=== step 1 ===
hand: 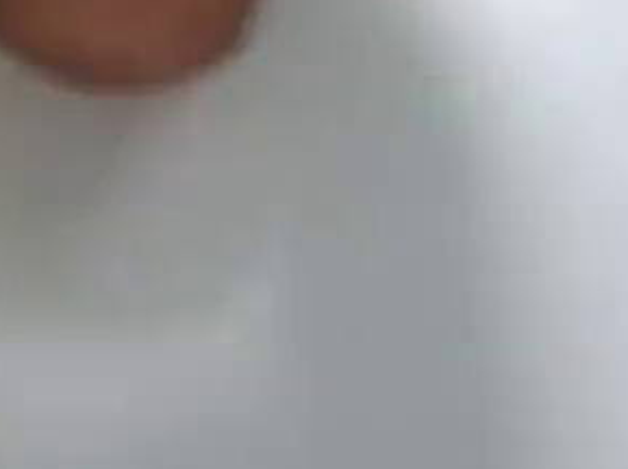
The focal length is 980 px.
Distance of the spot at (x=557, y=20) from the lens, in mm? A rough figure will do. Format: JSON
{"value_mm": 132}

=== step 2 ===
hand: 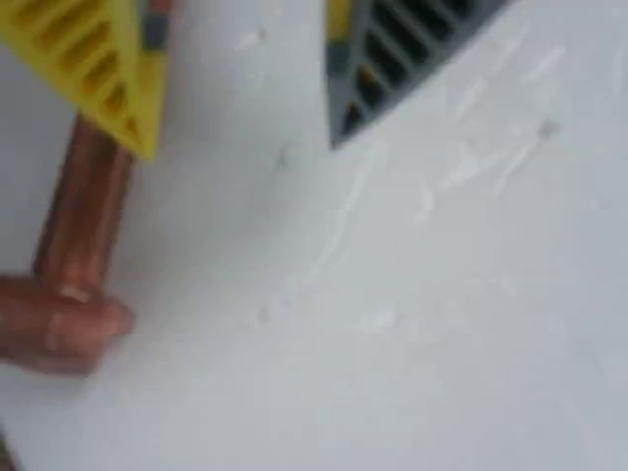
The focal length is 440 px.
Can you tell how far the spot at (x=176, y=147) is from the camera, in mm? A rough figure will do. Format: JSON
{"value_mm": 156}

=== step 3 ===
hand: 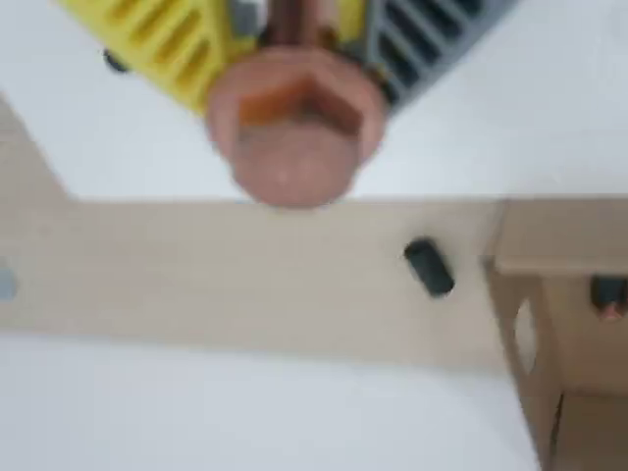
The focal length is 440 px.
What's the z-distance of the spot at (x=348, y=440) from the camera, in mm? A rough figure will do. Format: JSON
{"value_mm": 367}

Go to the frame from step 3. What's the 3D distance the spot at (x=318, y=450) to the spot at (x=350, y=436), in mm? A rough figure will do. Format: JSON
{"value_mm": 30}

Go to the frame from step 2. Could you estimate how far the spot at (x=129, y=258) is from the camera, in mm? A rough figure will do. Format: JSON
{"value_mm": 158}

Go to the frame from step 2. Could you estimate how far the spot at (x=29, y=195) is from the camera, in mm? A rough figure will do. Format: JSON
{"value_mm": 150}

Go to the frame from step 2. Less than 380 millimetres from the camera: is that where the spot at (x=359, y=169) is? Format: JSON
{"value": true}

